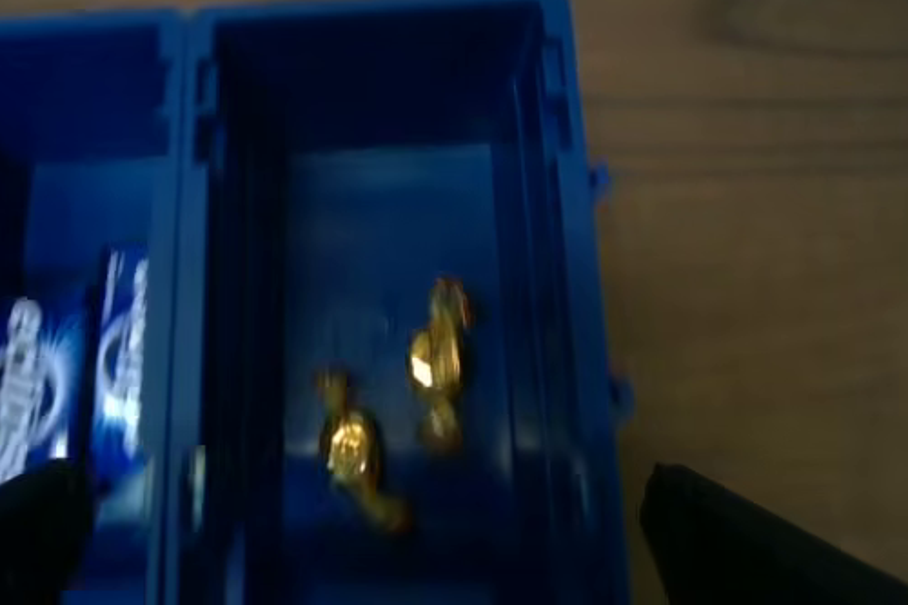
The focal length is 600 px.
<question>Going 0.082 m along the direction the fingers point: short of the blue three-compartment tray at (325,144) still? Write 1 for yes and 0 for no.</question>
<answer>1</answer>
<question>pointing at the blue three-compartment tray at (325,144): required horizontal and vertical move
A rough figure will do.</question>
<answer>0.02 m left / 0.01 m up</answer>
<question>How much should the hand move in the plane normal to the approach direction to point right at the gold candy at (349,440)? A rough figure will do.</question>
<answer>0.01 m left / 0.07 m down</answer>
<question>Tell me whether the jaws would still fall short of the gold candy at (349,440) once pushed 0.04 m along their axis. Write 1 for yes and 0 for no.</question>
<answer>1</answer>
